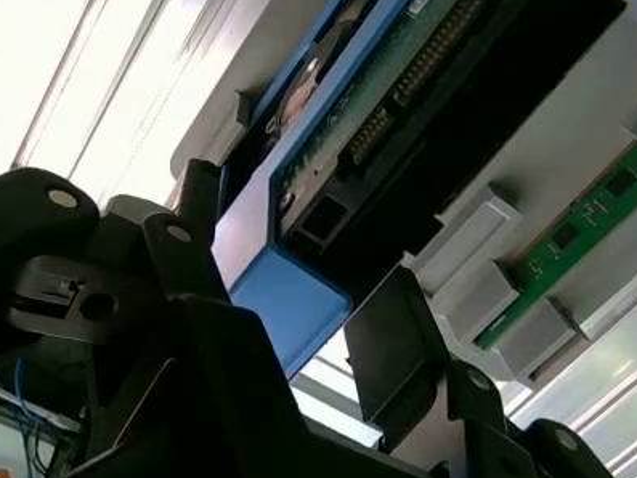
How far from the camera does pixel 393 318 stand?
0.472ft

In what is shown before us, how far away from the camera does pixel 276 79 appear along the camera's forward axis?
239 millimetres

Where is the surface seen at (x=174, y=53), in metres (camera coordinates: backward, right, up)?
(-0.249, -0.057, 0.072)

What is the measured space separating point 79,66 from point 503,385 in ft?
0.830

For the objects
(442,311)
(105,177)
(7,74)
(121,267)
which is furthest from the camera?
(442,311)

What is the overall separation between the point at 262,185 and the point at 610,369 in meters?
0.259

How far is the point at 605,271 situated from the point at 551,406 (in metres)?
0.085

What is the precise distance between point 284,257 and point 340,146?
23 mm

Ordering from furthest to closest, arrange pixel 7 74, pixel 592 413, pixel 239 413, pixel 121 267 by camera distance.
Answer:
pixel 592 413 > pixel 7 74 > pixel 121 267 > pixel 239 413

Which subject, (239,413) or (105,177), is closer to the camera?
(239,413)

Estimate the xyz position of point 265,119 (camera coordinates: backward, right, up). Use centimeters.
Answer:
(-22.4, -1.9, 4.1)

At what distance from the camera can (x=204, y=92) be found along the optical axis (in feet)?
0.842

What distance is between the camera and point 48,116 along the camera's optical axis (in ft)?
0.842

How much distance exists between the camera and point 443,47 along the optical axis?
11.1 cm

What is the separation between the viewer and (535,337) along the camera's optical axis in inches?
11.85

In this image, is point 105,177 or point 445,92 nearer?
point 445,92

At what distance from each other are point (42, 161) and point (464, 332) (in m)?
0.199

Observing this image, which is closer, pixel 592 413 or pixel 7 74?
pixel 7 74

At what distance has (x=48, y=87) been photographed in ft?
0.824

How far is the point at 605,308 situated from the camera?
1.043 ft

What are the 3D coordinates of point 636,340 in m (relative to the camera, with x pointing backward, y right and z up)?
(-0.328, 0.156, -0.051)

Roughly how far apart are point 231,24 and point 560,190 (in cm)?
15.2

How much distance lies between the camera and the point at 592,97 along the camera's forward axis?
10.41 inches
